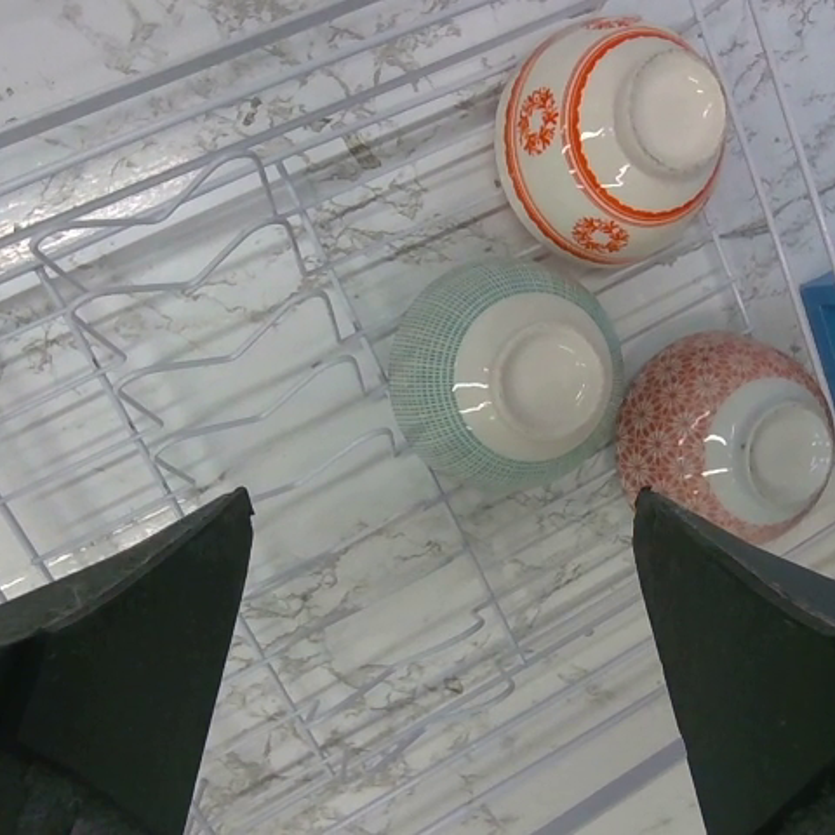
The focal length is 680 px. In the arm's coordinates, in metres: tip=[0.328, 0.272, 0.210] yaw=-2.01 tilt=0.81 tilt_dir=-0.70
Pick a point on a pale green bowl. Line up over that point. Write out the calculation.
Pale green bowl: pixel (435, 326)
Going straight down, the gripper lands at: (342, 428)
Offset right in the picture ≈ 0.034 m
Offset up in the picture ≈ 0.048 m
Picture right, in the arm's axes = (cos(yaw), sin(yaw)) = (cos(-2.01), sin(-2.01)) = (-0.425, -0.905)
Picture up, in the arm's axes = (-sin(yaw), cos(yaw)) = (0.905, -0.425)
Move = offset right × picture right + offset up × picture up = 0.034 × (-0.425, -0.905) + 0.048 × (0.905, -0.425) = (0.029, -0.051) m
Goal = tip + move = (0.328, 0.272) + (0.029, -0.051) = (0.357, 0.221) m
Distance to move = √(0.029² + (-0.051)²) = 0.059 m
Lined up before moving (within 0.02 m)? 0.059 ≥ 0.02, so no
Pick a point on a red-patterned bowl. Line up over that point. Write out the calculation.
Red-patterned bowl: pixel (724, 421)
Going straight down, the gripper lands at: (342, 428)
Offset right in the picture ≈ 0.161 m
Offset up in the picture ≈ 0.005 m
Picture right, in the arm's axes = (cos(yaw), sin(yaw)) = (cos(-2.01), sin(-2.01)) = (-0.425, -0.905)
Picture up, in the arm's axes = (-sin(yaw), cos(yaw)) = (0.905, -0.425)
Move = offset right × picture right + offset up × picture up = 0.161 × (-0.425, -0.905) + 0.005 × (0.905, -0.425) = (-0.064, -0.148) m
Goal = tip + move = (0.328, 0.272) + (-0.064, -0.148) = (0.264, 0.124) m
Distance to move = √((-0.064)² + (-0.148)²) = 0.161 m
Lined up before moving (within 0.02 m)? 0.161 ≥ 0.02, so no
